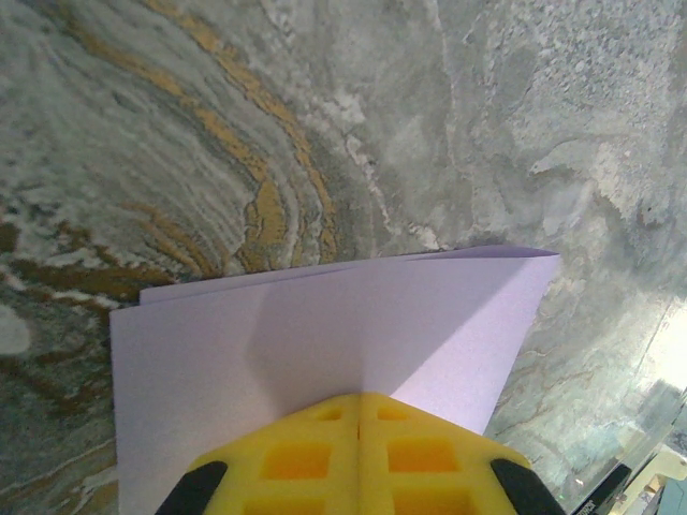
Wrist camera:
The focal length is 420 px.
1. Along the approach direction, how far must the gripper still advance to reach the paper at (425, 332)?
0.011 m
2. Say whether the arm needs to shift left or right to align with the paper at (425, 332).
Right
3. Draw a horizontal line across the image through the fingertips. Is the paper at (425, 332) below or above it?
Above
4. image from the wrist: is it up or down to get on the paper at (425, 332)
Up
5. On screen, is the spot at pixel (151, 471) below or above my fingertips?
Below
